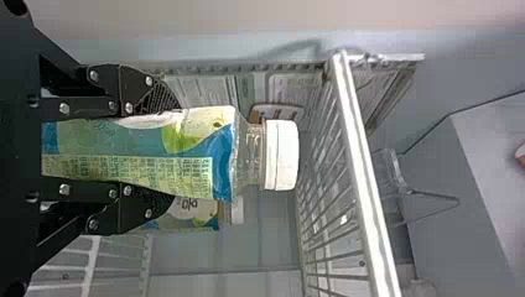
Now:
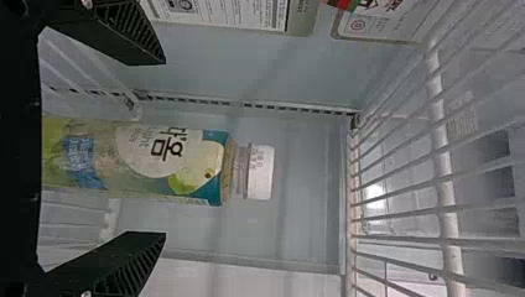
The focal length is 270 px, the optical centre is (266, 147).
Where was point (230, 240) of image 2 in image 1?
[227, 258]
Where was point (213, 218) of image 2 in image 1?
[214, 245]
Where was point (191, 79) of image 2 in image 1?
hidden
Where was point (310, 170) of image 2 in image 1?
[274, 204]
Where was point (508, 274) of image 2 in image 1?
[404, 253]
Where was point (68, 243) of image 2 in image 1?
[127, 269]
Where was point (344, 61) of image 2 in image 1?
hidden
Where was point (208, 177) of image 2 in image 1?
[211, 215]
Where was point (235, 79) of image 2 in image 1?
hidden
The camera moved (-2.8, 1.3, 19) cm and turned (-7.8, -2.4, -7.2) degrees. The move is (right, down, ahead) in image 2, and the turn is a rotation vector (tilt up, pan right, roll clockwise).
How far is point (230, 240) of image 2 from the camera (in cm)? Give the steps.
In image 1: (227, 258)
Lens distortion: small
Without the rotation = (227, 258) rotated by (7.8, 2.4, 7.2) degrees = (229, 212)
Shift in y = 212 - 240 = -28 px
Pixels from centre = 212 - 147 = 65 px
Depth = (focal length * move down - pixels from centre * move ahead) / shift = (270 * 1.3 - 65 * 19) / (-28) = (351 - 1235) / (-28) = -884 / (-28) = 31.6 cm
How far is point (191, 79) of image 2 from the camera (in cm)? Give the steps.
In image 1: hidden, so can't triangulate
Depth ≈ 29.5 cm
